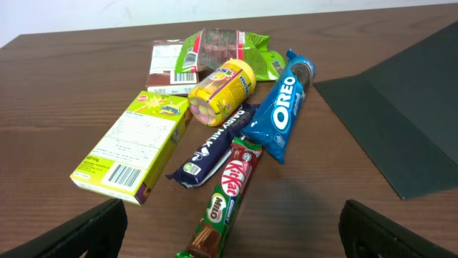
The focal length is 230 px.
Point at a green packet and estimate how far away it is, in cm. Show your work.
Position in the image: (217, 45)
Edges: (181, 49), (282, 58)
Size in the image = √((282 − 181)² + (58 − 49)²) = 101 px
Physical size ≈ 16.9 cm
Depth = focal length × physical size / size in the image = 230 × 16.9 / 101 = 38.5 cm
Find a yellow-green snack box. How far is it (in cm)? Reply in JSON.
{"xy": [118, 171], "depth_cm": 23.9}
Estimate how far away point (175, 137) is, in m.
0.29
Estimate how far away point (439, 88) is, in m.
0.33
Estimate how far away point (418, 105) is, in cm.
31.1
